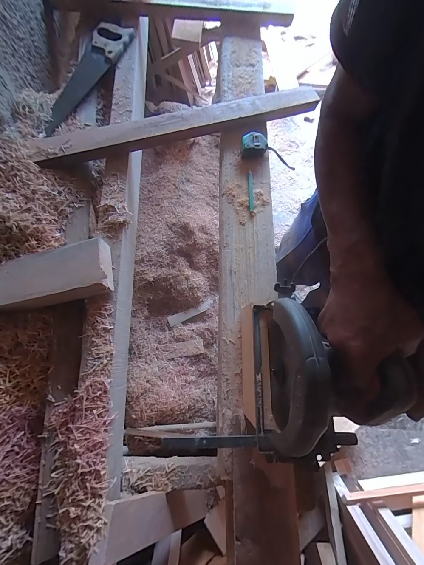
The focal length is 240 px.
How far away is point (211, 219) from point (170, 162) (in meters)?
0.42

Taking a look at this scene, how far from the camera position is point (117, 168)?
66.5 cm

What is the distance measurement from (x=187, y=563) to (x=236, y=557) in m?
0.35

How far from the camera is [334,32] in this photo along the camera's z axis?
23.1 centimetres

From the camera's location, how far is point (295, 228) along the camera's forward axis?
57.2 centimetres

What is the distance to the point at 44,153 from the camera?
1.916ft

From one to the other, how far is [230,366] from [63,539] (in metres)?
0.40

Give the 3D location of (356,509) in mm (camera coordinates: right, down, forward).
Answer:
(516, 809, 861)

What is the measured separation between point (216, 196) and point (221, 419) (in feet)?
3.97

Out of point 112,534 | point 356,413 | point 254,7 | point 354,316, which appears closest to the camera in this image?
point 354,316

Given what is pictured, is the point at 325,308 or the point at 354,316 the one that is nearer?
the point at 354,316

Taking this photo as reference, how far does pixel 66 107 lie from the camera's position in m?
0.70

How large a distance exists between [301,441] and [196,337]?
0.89 m

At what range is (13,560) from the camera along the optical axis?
0.44 meters

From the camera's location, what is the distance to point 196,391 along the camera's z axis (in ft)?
3.54

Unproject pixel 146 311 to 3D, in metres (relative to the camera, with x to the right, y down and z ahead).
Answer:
(-0.313, 0.137, 1.149)

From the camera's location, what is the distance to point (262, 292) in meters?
0.58

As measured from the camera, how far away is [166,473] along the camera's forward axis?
544 millimetres

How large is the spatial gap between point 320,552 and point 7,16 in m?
1.90

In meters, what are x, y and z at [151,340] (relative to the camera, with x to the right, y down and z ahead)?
(-0.272, 0.263, 1.086)

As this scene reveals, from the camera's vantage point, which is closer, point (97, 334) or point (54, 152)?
point (97, 334)

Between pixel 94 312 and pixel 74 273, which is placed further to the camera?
pixel 94 312

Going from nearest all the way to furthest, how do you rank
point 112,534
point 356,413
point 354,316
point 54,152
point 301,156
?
point 354,316 < point 356,413 < point 112,534 < point 54,152 < point 301,156
